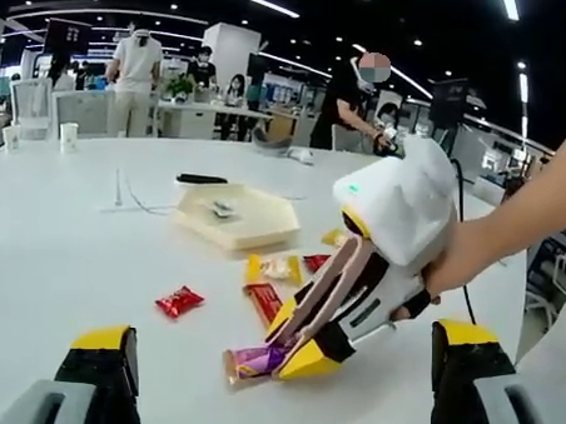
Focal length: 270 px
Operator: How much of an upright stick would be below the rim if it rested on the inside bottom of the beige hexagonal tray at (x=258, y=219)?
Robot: ~2.4cm
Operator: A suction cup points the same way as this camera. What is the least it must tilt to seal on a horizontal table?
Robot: ~67 deg
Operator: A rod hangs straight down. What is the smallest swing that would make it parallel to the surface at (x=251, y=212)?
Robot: ~88 deg
